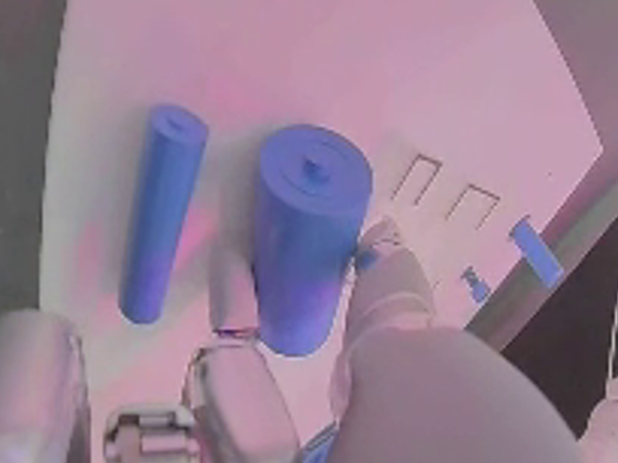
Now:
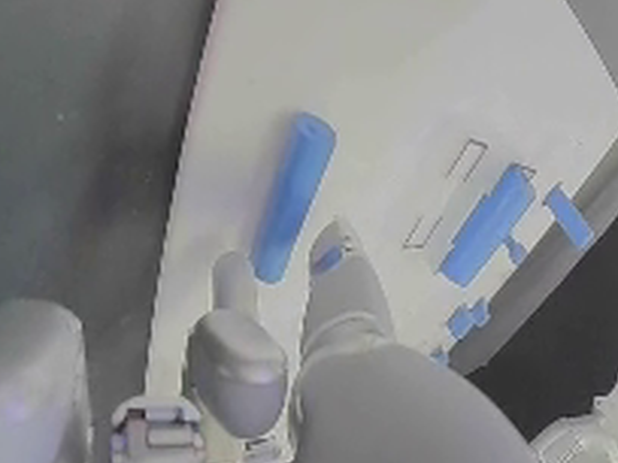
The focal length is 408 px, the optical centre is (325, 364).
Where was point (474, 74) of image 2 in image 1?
[425, 78]
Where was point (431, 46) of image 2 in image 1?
[369, 37]
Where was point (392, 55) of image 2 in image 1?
[317, 44]
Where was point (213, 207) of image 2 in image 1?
[94, 226]
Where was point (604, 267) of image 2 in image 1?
[572, 308]
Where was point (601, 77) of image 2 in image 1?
[573, 99]
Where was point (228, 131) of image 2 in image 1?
[103, 130]
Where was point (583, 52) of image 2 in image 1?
[553, 68]
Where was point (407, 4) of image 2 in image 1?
out of view
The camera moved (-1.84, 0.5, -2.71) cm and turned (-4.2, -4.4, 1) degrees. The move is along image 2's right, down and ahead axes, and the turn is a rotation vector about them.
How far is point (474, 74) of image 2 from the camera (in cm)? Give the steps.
In image 1: (425, 78)
Lens distortion: too large to triangulate
Depth ≈ 14.8 cm
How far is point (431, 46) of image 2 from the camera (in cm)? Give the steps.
In image 1: (369, 37)
Lens distortion: too large to triangulate
Depth ≈ 12.5 cm
